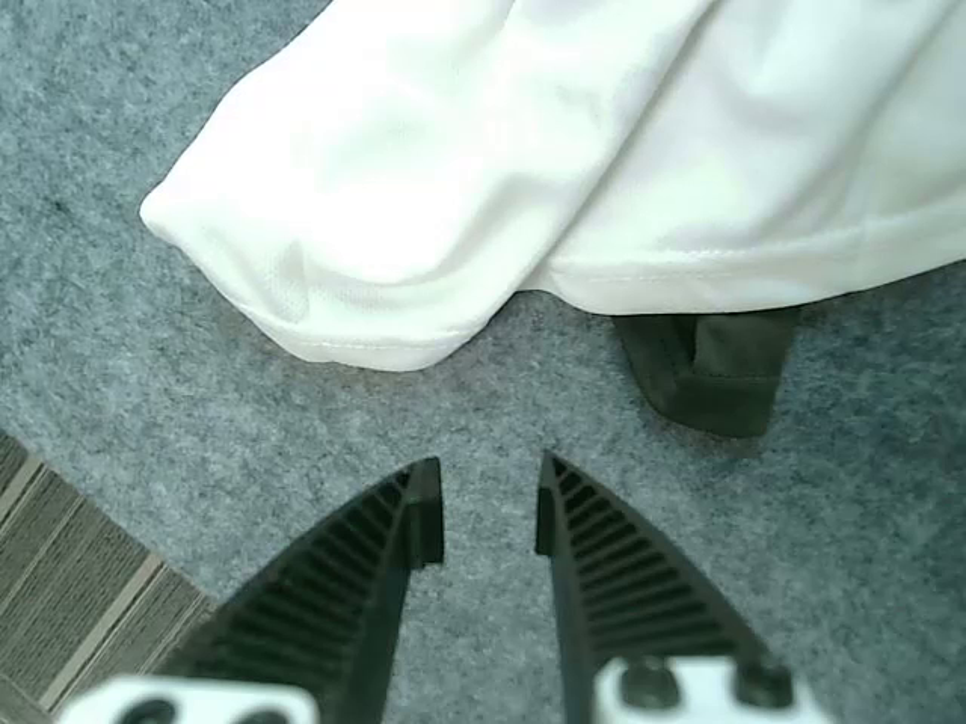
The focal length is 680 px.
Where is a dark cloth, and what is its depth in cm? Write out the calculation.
Location: (708, 371)
Endpoints: (705, 316), (712, 434)
Size in pixels = √((712 - 705)² + (434 - 316)²) = 118 px
Actual size ≈ 3.3 cm
Distance = focal length × actual size / size in pixels = 680 × 3.3 / 118 = 19.0 cm
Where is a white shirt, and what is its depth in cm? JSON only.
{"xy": [574, 134], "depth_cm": 15.5}
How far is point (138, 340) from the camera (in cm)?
22.1
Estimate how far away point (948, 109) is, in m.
0.158
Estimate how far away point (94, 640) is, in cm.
100.3
